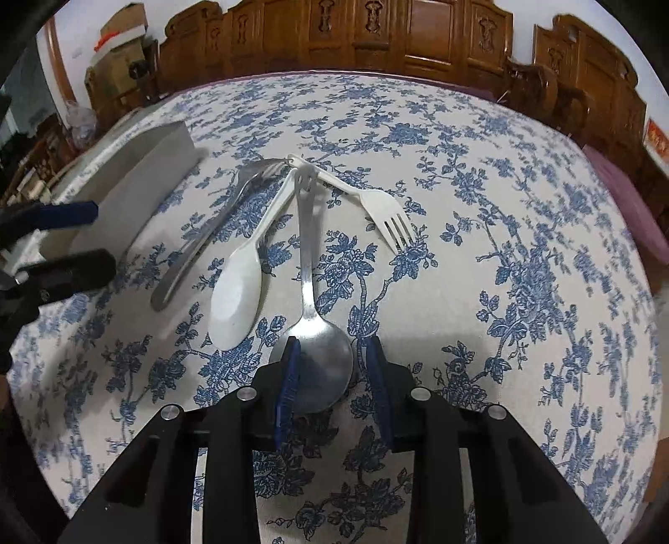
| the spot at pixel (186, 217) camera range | 19.7 centimetres |
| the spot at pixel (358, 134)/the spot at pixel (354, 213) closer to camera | the spot at pixel (354, 213) |
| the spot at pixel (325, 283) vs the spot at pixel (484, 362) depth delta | 3.3 centimetres |
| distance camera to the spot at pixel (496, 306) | 13.6 centimetres |
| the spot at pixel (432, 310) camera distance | 13.9 centimetres |
